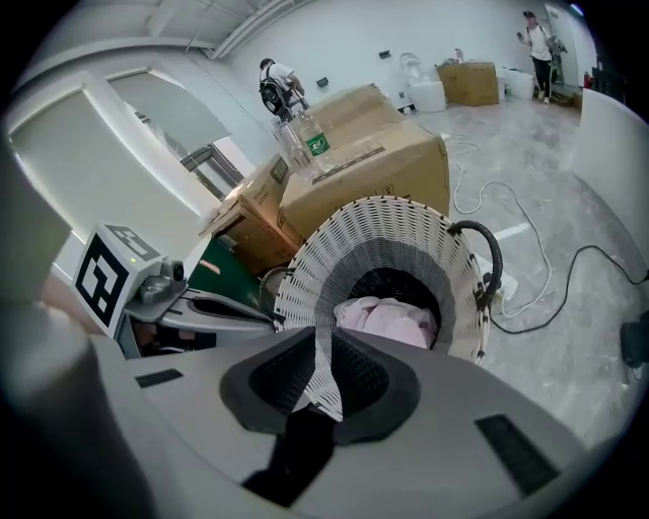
**Locate the cloth and estimate the distance from the camera (cm). Write "can't see it" for anything that's not in the picture.**
(391, 319), 40.2 cm

